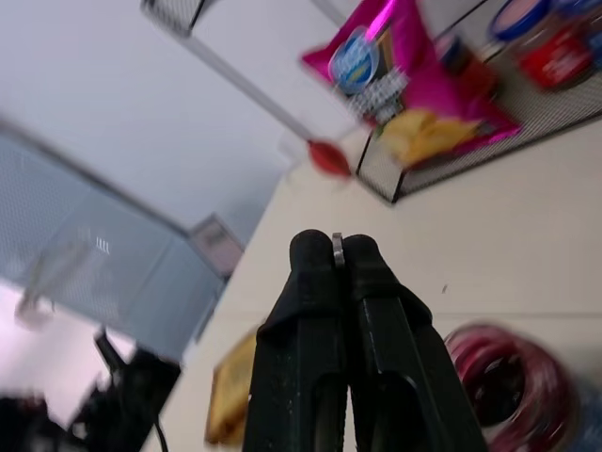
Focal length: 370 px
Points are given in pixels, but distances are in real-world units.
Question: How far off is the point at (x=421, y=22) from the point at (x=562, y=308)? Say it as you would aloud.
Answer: twenty-five centimetres

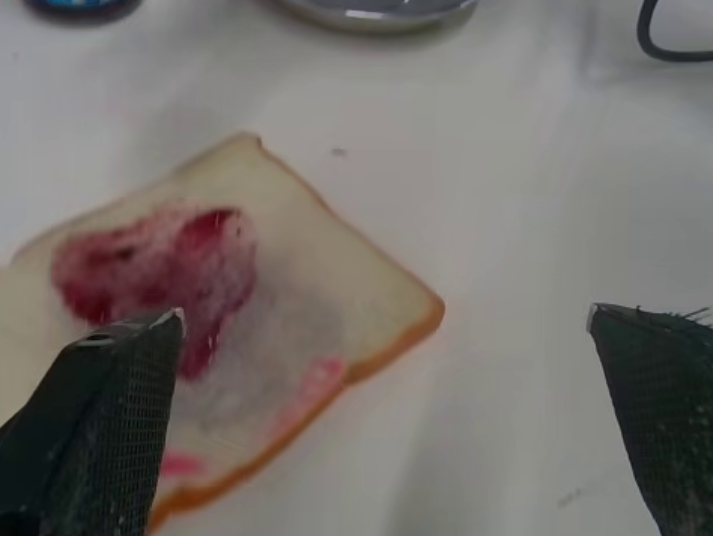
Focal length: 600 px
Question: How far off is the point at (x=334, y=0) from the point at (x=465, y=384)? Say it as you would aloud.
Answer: twenty-two centimetres

